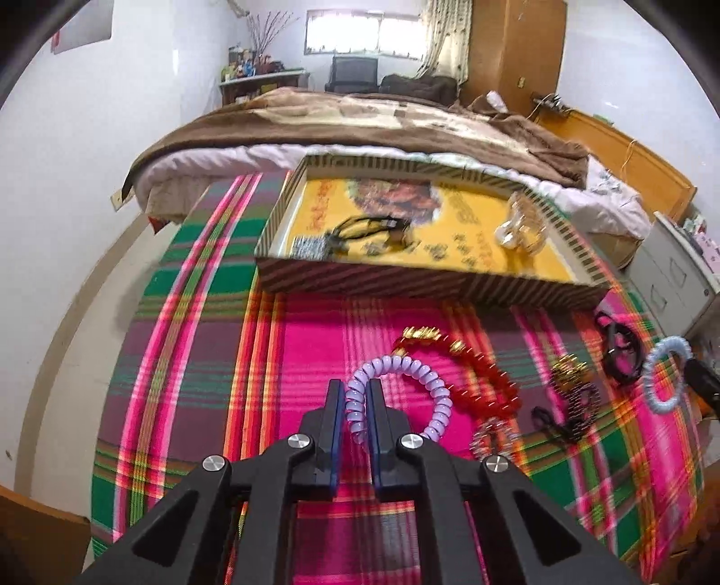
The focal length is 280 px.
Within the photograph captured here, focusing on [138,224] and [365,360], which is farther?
[138,224]

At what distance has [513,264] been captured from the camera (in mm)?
239

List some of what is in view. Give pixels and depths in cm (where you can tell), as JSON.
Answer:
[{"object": "black cord bracelet", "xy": [369, 227]}, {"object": "red bead bracelet", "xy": [481, 374]}, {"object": "grey cabinet", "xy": [675, 278]}, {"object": "blue tie", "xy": [666, 378]}, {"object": "lilac spiral hair tie", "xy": [432, 386]}, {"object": "sparkly hair clip", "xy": [493, 438], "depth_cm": 13.5}]

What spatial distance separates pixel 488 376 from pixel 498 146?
109.3 cm

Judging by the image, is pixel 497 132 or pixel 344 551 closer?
pixel 344 551

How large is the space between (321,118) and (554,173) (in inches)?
34.26

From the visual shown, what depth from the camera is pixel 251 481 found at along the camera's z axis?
0.212ft

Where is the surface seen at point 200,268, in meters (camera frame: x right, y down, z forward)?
(-0.138, -0.041, 0.214)

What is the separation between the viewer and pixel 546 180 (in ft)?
2.213

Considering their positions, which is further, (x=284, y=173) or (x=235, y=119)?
(x=235, y=119)

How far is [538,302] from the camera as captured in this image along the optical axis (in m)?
0.203

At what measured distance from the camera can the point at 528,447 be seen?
0.131 m

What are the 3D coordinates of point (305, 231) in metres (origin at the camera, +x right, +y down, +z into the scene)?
(-0.048, -0.078, 0.250)

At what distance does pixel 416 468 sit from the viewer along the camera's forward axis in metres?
0.070

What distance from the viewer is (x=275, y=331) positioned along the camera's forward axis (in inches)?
7.01

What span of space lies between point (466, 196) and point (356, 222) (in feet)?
0.607

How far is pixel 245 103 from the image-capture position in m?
0.750

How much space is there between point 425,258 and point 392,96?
1902 mm
